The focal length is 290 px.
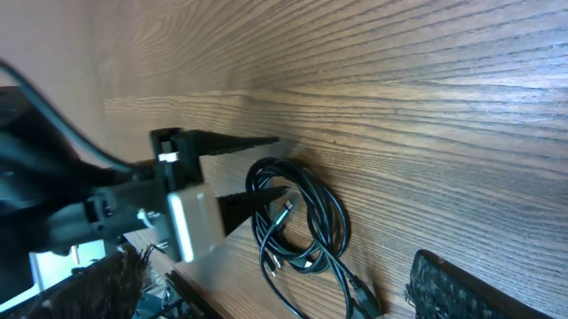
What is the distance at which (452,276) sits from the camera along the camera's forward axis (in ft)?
0.236

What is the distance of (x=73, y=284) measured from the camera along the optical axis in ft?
0.220

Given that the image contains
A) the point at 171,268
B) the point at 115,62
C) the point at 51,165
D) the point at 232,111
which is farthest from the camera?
the point at 115,62

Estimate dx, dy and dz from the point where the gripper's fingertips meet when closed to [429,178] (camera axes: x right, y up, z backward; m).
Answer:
(0.104, 0.020, -0.106)

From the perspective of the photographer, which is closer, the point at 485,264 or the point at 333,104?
the point at 485,264

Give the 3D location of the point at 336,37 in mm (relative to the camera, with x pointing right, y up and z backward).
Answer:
(46, 99, -237)

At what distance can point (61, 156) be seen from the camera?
0.187 m

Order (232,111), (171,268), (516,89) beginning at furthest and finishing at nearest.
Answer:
(171,268)
(232,111)
(516,89)

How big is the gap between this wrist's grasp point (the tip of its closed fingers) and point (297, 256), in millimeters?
208

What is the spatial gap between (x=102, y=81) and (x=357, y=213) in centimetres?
83.7

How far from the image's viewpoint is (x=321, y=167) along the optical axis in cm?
27.1

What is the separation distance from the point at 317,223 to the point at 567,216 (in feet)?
0.548

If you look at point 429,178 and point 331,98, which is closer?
point 429,178

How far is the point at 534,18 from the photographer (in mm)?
150

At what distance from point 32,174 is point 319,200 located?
0.680 feet

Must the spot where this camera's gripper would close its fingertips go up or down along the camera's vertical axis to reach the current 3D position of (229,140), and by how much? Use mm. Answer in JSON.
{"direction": "up", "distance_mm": 49}

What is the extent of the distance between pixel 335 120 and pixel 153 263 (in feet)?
2.161

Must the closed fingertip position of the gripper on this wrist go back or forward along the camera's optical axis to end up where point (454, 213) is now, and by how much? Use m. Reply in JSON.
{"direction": "forward", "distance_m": 0.098}

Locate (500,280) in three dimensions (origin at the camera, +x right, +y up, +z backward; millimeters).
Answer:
(138, -77, -179)

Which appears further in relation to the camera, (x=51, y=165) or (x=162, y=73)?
(x=162, y=73)

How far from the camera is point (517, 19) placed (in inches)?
6.07

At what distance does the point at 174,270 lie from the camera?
615 millimetres

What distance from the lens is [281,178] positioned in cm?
31.3

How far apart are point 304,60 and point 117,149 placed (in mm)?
714

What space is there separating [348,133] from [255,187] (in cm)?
12.1

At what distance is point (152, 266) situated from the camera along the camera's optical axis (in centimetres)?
72.9

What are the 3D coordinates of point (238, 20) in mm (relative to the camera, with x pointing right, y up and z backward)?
(-49, 156, -326)
